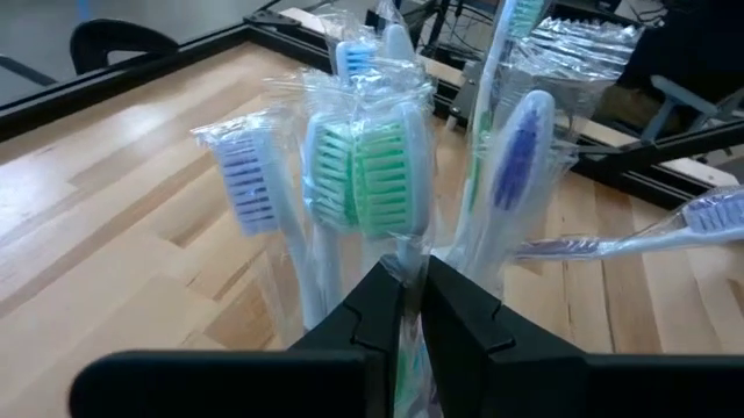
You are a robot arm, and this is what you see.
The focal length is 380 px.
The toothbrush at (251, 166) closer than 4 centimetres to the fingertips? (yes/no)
no
